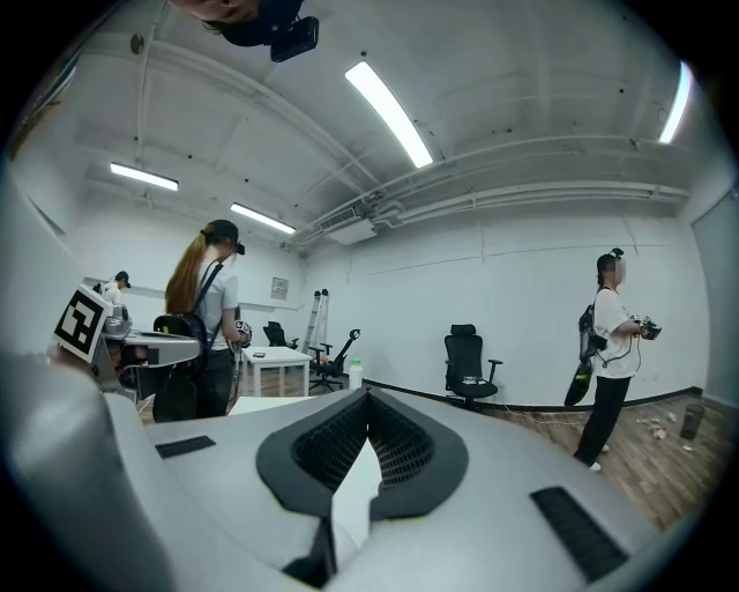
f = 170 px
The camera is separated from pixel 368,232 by 3.2 meters.
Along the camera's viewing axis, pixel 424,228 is 2.9 meters out.
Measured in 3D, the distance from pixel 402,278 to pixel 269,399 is 2.7 meters.
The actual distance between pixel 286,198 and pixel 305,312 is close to 2.8 meters.
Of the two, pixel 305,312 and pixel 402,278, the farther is pixel 305,312.
